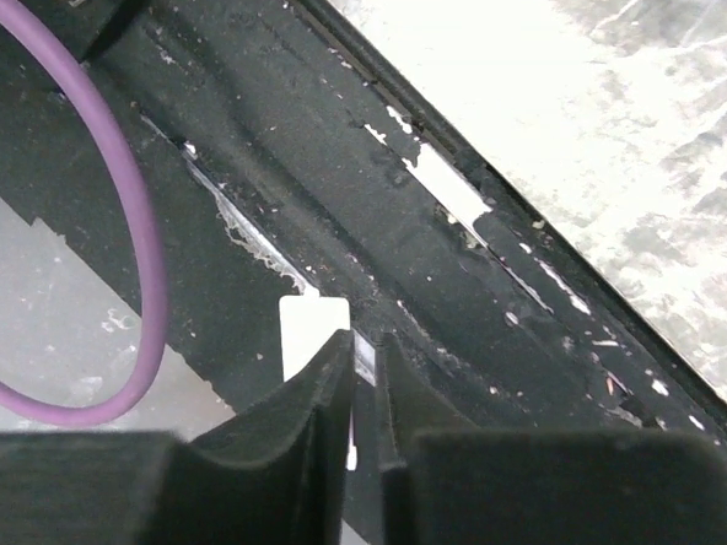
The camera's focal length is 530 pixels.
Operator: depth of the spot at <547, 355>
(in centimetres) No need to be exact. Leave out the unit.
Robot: 17
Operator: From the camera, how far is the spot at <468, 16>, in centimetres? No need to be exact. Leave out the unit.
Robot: 16
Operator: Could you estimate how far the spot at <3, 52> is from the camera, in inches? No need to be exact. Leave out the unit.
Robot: 8
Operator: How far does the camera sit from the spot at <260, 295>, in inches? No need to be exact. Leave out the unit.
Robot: 7
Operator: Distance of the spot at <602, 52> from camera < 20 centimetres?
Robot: yes
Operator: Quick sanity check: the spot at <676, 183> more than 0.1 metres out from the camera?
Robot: yes
